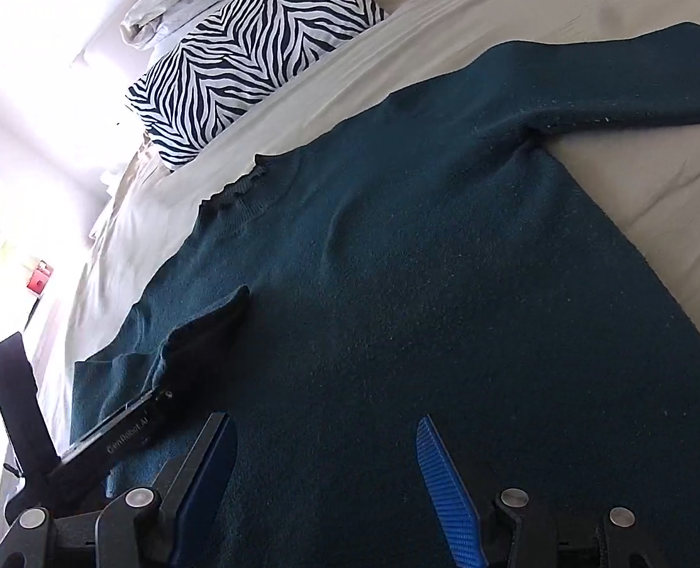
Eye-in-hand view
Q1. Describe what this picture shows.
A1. A dark teal sweater is spread out on a bed with a light sheet, with a zebra-striped pillow behind it and gripper jaws in the foreground.

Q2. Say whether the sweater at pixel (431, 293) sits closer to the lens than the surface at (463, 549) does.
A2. No.

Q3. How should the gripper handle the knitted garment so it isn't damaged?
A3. Grip it gently and avoid stretching it

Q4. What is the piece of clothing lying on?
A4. A bed with a light sheet

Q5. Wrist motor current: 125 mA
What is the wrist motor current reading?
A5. 125 mA

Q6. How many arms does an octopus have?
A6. An octopus has eight arms.

